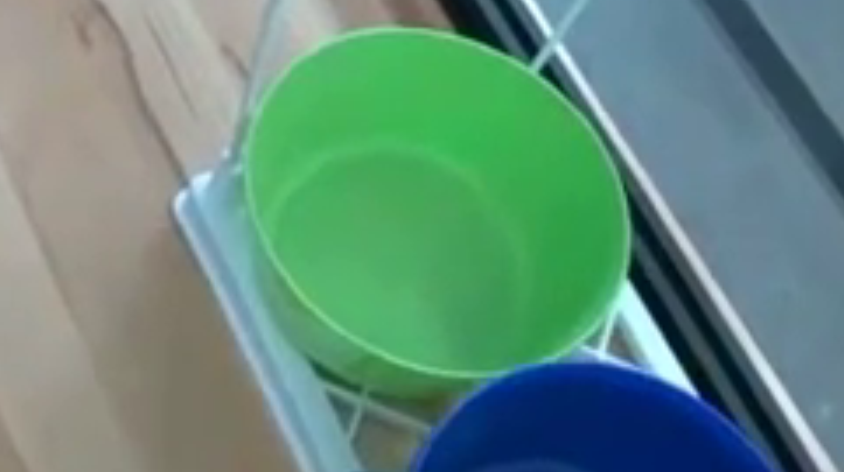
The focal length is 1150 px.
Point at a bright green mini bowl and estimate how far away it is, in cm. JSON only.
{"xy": [439, 211], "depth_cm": 38.6}
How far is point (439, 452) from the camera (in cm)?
30.1
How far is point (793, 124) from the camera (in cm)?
170.0
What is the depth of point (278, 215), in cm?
36.9
